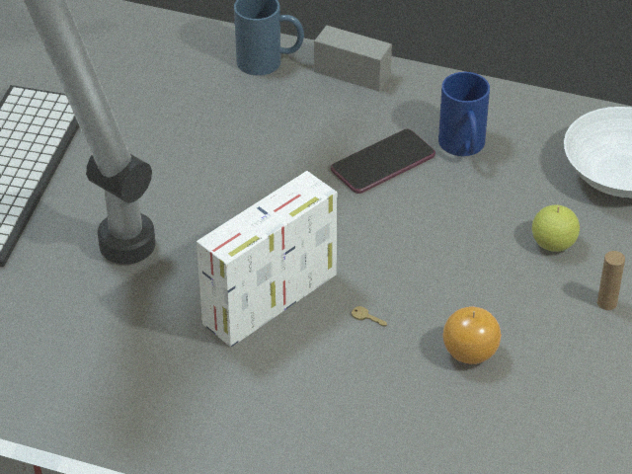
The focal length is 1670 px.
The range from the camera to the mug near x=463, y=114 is 7.8 ft.
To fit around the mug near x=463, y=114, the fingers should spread 0.2 ft.
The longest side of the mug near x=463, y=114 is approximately 0.4 ft.
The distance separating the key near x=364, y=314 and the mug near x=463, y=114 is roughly 1.2 ft.
